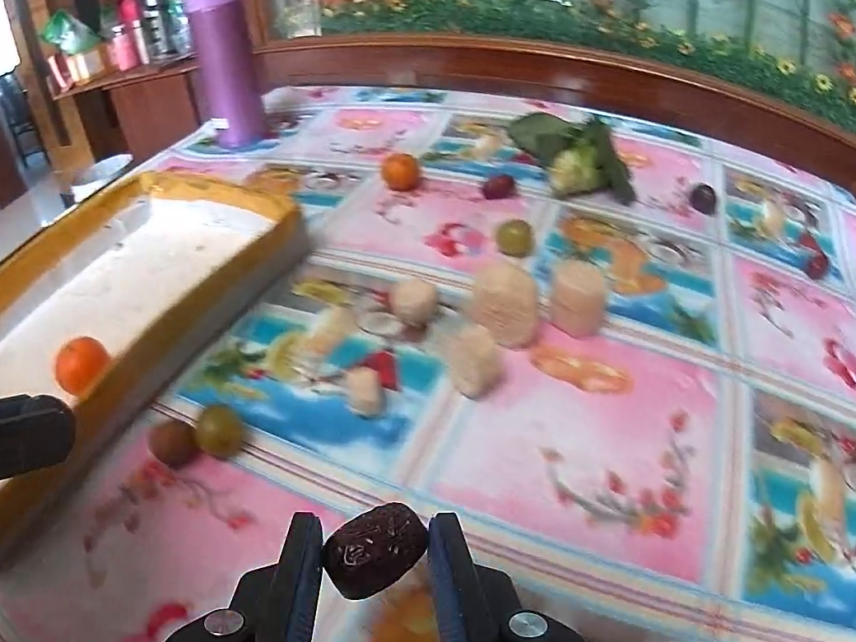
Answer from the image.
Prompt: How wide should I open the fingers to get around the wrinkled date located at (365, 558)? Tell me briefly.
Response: The wrinkled date located at (365, 558): about 0.025 m.

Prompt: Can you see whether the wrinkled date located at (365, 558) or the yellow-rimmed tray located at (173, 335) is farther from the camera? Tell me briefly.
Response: The yellow-rimmed tray, by depth.

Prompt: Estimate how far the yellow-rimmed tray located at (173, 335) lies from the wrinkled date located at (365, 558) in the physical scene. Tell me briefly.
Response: roughly 0.183 m

